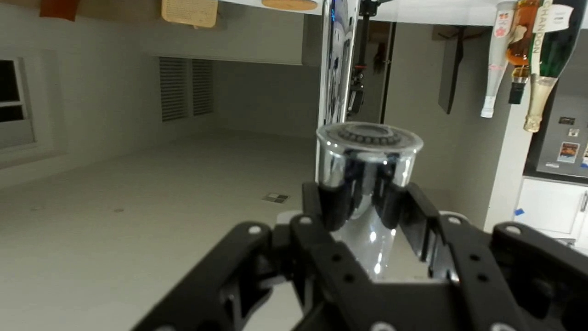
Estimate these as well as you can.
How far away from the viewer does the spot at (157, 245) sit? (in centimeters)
I'd estimate 308 centimeters.
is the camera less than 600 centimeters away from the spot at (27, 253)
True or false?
True.
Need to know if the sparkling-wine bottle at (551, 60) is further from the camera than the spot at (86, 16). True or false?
False.
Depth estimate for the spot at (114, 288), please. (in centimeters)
The depth is 246 centimeters.
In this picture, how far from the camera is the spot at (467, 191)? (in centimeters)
Approximately 381 centimeters.
